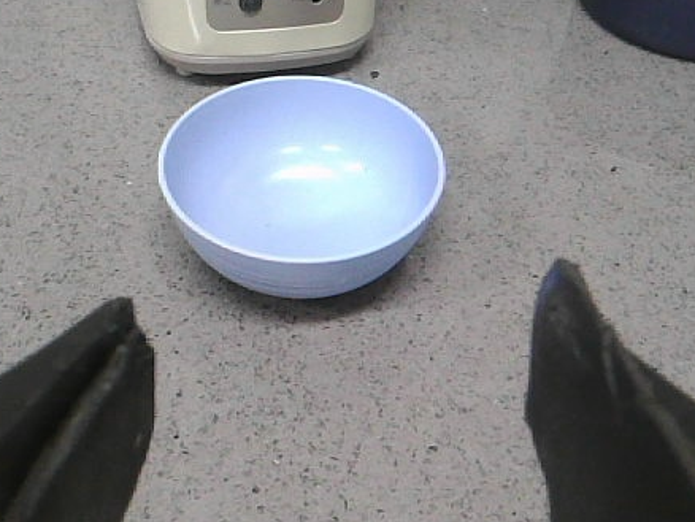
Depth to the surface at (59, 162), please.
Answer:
43.4 centimetres
